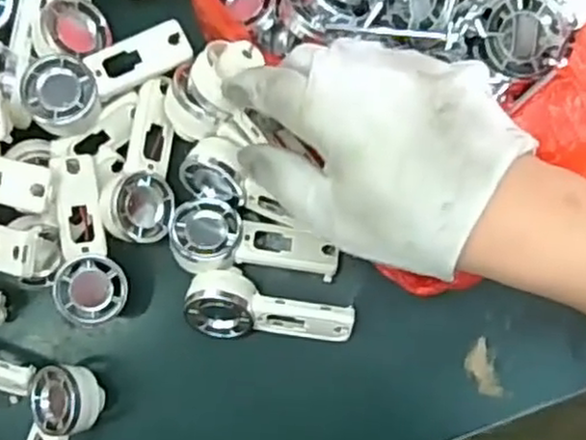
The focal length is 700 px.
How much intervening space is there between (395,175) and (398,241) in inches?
1.17

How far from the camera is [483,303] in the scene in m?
0.39

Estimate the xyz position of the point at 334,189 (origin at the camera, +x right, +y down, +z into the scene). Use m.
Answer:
(0.018, -0.012, 0.305)

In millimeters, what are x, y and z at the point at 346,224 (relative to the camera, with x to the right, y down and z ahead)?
(23, 3, 306)

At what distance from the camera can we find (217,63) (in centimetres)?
37.4

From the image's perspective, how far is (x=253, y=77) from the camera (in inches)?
12.69

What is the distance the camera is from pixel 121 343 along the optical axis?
0.42 meters

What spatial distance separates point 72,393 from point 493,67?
0.935ft

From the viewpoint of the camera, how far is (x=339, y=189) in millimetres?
302

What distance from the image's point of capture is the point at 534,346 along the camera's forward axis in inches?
15.05

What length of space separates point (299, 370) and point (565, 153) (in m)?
0.18

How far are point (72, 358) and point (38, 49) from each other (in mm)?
181

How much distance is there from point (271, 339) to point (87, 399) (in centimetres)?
11.0

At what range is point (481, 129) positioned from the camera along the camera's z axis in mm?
296

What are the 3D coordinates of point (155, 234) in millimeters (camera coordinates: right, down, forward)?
(-79, 10, 401)

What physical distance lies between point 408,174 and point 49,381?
242mm

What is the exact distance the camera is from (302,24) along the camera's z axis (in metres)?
0.38

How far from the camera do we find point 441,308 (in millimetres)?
390
